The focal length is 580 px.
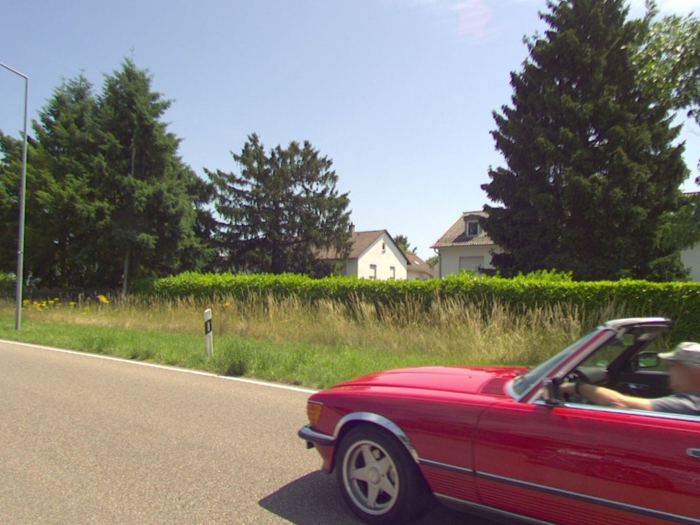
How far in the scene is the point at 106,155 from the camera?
3338 centimetres

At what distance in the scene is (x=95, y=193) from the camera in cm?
3230

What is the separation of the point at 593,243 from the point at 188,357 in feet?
59.8

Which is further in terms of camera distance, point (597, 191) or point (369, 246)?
point (369, 246)

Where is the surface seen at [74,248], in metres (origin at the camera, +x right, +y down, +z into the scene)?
(-15.38, -0.75, 31.85)

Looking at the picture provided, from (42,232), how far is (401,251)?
39860 millimetres

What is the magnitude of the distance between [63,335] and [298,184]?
34.4m

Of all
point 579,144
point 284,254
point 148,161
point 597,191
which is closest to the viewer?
point 597,191

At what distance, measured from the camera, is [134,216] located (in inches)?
1349

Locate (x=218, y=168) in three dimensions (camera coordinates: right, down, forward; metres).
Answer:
(-11.29, -7.80, 49.27)

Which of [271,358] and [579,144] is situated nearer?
[271,358]

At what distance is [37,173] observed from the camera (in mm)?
33544

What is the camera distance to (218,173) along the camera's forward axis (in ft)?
161

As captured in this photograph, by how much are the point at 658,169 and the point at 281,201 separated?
102 feet

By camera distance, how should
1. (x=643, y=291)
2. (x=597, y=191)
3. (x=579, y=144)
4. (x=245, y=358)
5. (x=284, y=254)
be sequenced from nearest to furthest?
1. (x=245, y=358)
2. (x=643, y=291)
3. (x=597, y=191)
4. (x=579, y=144)
5. (x=284, y=254)

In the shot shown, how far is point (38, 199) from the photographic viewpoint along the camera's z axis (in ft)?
103

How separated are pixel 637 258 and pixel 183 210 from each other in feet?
73.5

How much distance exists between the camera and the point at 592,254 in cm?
2339

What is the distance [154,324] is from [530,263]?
16.0 metres

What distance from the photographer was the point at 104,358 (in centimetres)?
1179

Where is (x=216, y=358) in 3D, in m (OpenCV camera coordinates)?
(-2.65, 1.84, 11.34)

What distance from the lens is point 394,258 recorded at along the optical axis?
64521mm

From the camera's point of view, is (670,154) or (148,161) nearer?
(670,154)
